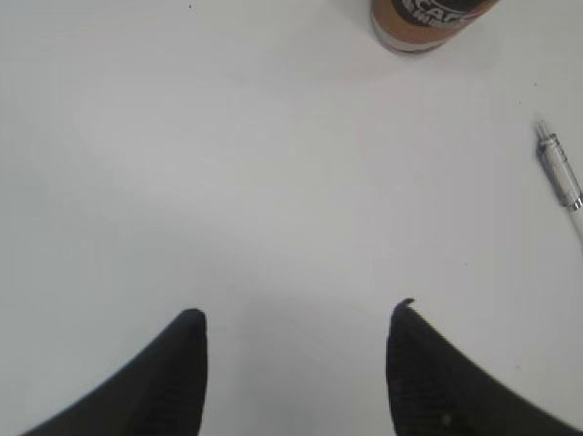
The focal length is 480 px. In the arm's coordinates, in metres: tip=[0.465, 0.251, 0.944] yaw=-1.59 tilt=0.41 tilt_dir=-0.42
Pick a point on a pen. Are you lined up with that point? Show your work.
Pen: pixel (551, 154)
Where the gripper would land: (246, 268)
Offset right in the image ≈ 0.202 m
Offset up in the image ≈ 0.075 m
Image right, in the arm's axes = (cos(yaw), sin(yaw)) = (cos(-1.59), sin(-1.59)) = (-0.019, -1.000)
Image up, in the arm's axes = (-sin(yaw), cos(yaw)) = (1.000, -0.019)
Move = offset right * image right + offset up * image up = 0.202 * (-0.019, -1.000) + 0.075 * (1.000, -0.019) = (0.071, -0.203) m
Goal = tip + move = (0.465, 0.251) + (0.071, -0.203) = (0.536, 0.048) m
Length of the move = sqrt(0.071^2 + (-0.203)^2) = 0.215 m
Lined up (within 0.02 m)? 0.215 >= 0.02, so no
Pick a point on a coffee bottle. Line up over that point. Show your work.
Coffee bottle: pixel (408, 24)
Where the gripper would land: (246, 268)
Offset right in the image ≈ 0.088 m
Offset up in the image ≈ 0.142 m
Image right, in the arm's axes = (cos(yaw), sin(yaw)) = (cos(-1.59), sin(-1.59)) = (-0.019, -1.000)
Image up, in the arm's axes = (-sin(yaw), cos(yaw)) = (1.000, -0.019)
Move = offset right * image right + offset up * image up = 0.088 * (-0.019, -1.000) + 0.142 * (1.000, -0.019) = (0.140, -0.091) m
Goal = tip + move = (0.465, 0.251) + (0.140, -0.091) = (0.605, 0.160) m
Length of the move = sqrt(0.140^2 + (-0.091)^2) = 0.167 m
Lined up before moving (within 0.02 m)? 0.167 >= 0.02, so no
